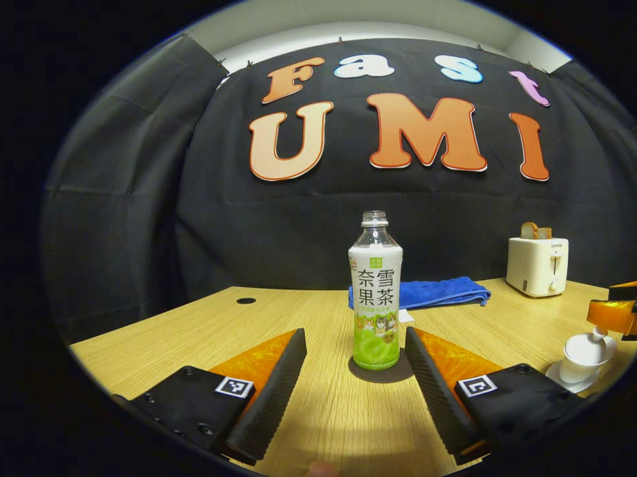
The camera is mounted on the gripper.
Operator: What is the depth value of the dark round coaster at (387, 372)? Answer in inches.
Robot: 6.1
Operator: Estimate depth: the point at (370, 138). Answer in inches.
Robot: 16.3
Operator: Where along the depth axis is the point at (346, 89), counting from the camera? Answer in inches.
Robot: 16.8
